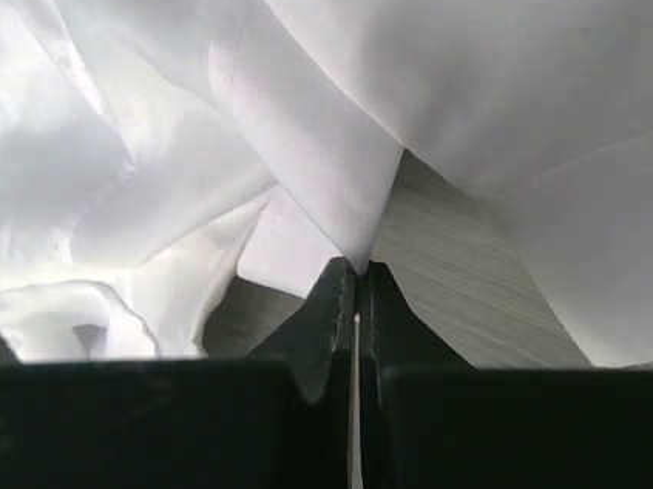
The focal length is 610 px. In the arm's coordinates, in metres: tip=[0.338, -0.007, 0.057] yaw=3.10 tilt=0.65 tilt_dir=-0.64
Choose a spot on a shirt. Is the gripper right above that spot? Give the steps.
Shirt: at (337, 185)
Spot straight below the gripper: (446, 193)
Error right in the image ≈ -0.015 m
Error up in the image ≈ 0.014 m
Image right, in the arm's axes = (cos(yaw), sin(yaw)) = (cos(3.10), sin(3.10)) = (-0.999, 0.042)
Image up, in the arm's axes = (-sin(yaw), cos(yaw)) = (-0.042, -0.999)
Move = error right · image right + error up · image up = -0.015 · (-0.999, 0.042) + 0.014 · (-0.042, -0.999) = (0.014, -0.015) m
Goal = tip + move = (0.338, -0.007) + (0.014, -0.015) = (0.352, -0.022) m
Distance to move = √(0.014² + (-0.015)²) = 0.021 m
Lined up (within 0.02 m)? 0.021 ≥ 0.02, so no
